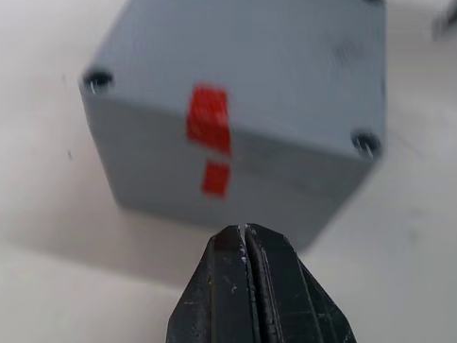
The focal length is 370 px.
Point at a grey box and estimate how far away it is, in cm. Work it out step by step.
Position in the image: (294, 49)
Opposite edges: (86, 113), (384, 113)
Span in pixels = 384 − 86 = 298 px
Actual span ≈ 7.6 cm
Depth = focal length × actual span / span in pixels = 370 × 7.6 / 298 = 9.4 cm
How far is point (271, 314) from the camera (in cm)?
6.3
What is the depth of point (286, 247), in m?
0.082
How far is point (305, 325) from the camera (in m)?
0.061
